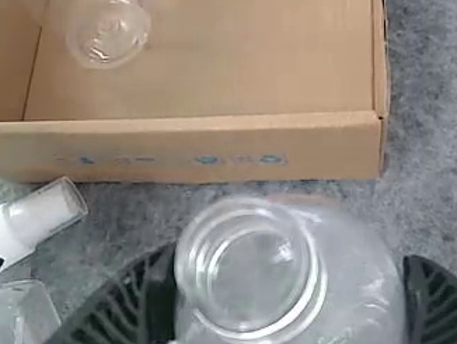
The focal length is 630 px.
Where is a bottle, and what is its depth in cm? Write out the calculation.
Position in the image: (292, 313)
Opposite edges: (177, 318), (404, 318)
Apparent size = 404 − 177 = 227 px
Real size ≈ 4.7 cm
Depth = focal length × real size ÷ apparent size = 630 × 4.7 ÷ 227 = 13.0 cm
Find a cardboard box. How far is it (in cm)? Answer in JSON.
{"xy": [257, 82], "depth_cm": 34.4}
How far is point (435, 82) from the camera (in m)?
0.332
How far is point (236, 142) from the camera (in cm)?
26.5
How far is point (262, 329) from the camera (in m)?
0.126
